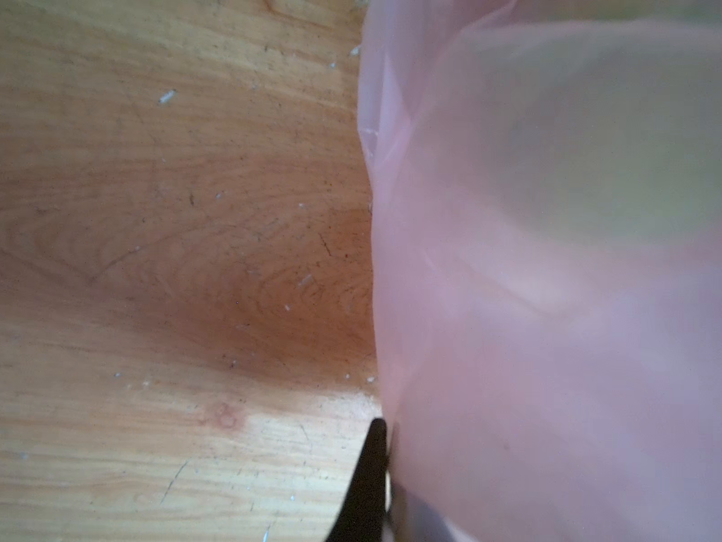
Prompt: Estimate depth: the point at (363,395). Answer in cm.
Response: Depth: 13.0 cm.

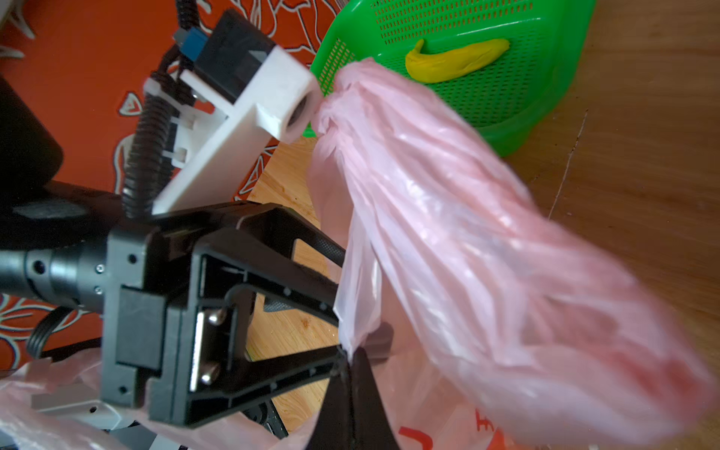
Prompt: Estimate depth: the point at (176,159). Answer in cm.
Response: Depth: 11.7 cm.

